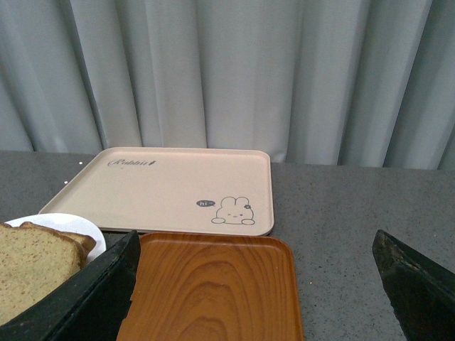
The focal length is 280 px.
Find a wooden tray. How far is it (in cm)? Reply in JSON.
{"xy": [206, 287], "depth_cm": 34.9}
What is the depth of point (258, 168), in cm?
58.5
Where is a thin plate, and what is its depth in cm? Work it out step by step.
Position in the image: (144, 190)
Endpoints: (65, 187), (271, 193)
Apparent span = sqrt((271 - 65)^2 + (193 - 187)^2) = 206 px
Actual span: about 38.3 cm
Depth = focal length * actual span / apparent span = 280 * 38.3 / 206 = 52.1 cm
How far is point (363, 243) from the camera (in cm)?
41.3
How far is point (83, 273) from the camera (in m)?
0.08
